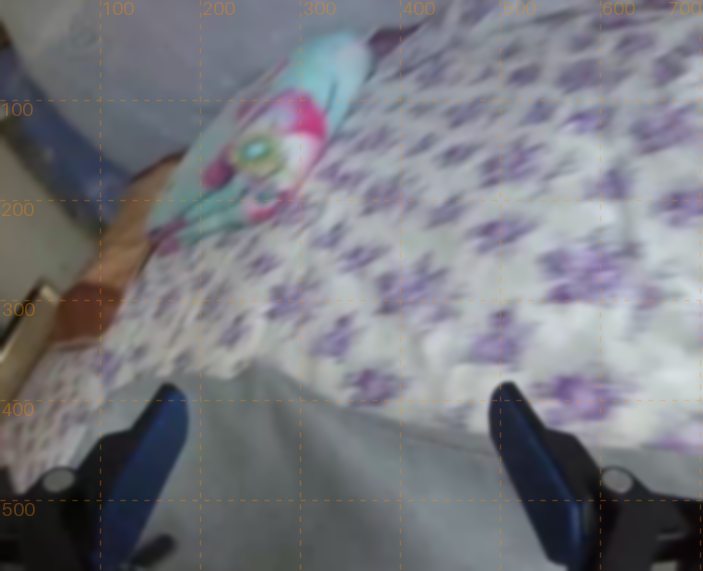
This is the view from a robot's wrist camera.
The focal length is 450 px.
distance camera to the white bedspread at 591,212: 12.1 in
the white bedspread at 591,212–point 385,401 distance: 8.4 in
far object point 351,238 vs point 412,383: point 351,238
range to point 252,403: 14.0 in
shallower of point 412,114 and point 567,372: point 567,372
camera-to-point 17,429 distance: 31.7 in
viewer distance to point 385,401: 12.6 in
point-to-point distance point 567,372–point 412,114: 18.9 in
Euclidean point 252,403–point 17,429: 34.6 in
